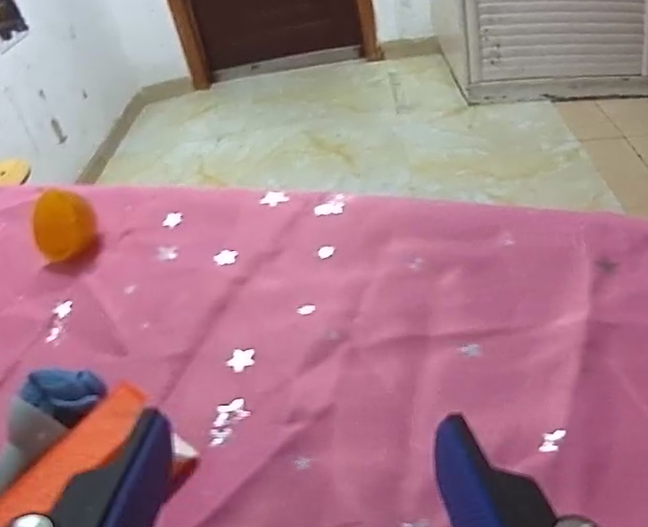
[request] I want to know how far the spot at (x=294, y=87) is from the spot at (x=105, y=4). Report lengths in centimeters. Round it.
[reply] 99 cm
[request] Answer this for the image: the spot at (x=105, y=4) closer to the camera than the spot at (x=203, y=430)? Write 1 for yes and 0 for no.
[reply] 0
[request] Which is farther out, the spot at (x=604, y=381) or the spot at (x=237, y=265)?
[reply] the spot at (x=237, y=265)
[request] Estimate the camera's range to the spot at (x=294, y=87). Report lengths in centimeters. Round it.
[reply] 231 cm
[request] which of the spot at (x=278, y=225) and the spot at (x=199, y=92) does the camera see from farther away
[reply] the spot at (x=199, y=92)
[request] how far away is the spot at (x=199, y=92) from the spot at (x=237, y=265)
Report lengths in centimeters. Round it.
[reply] 241 cm
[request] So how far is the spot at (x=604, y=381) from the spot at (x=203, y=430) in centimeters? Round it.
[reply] 15 cm
